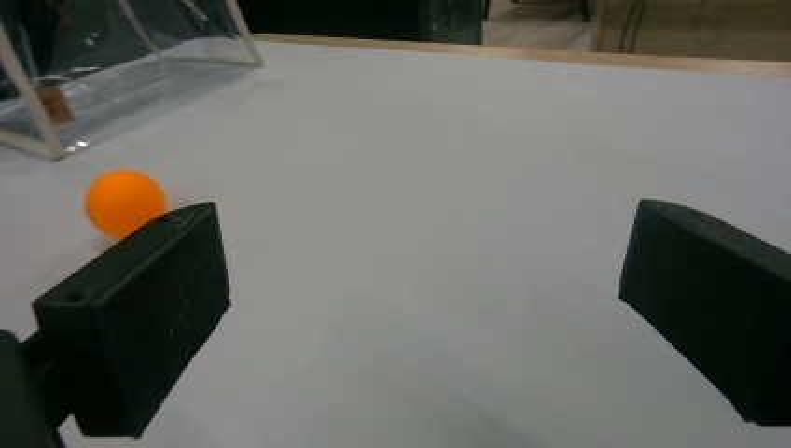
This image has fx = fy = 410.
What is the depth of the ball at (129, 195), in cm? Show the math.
Physical span ≈ 4.0 cm
Edge pixels: (90, 220), (153, 181)
Span in pixels = √((153 - 90)² + (220 - 181)²) = 74 px
Depth = focal length × physical span / span in pixels = 410 × 4.0 / 74 = 22.2 cm
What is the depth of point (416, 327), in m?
0.170
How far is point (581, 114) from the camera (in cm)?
29.7
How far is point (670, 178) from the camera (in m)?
0.223
